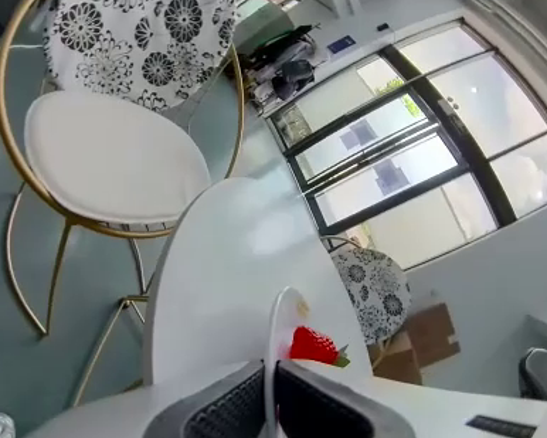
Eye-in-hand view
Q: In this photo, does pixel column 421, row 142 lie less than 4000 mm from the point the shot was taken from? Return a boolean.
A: true
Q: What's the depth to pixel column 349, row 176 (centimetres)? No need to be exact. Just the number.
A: 307
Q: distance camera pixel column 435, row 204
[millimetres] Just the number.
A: 2486
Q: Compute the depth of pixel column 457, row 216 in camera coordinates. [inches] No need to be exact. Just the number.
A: 92
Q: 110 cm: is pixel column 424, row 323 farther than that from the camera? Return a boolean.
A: true
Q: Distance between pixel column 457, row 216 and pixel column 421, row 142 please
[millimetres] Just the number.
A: 1131
